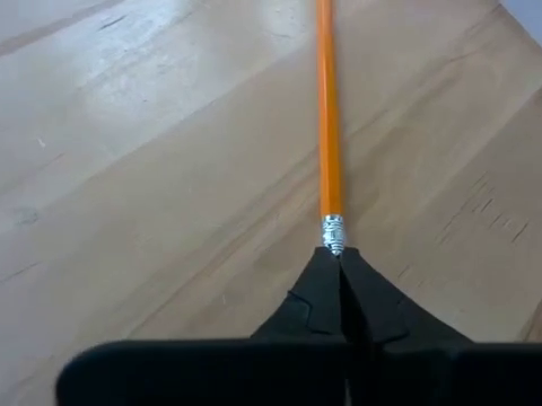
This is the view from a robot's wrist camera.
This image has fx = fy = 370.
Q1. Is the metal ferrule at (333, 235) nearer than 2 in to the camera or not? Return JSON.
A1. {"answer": false}

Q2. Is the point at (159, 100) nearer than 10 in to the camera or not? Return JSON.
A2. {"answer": true}

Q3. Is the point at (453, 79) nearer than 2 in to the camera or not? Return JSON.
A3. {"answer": false}

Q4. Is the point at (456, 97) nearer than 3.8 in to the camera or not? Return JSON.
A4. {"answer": false}

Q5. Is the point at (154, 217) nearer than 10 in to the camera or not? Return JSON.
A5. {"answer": true}

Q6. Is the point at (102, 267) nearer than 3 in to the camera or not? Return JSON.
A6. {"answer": false}

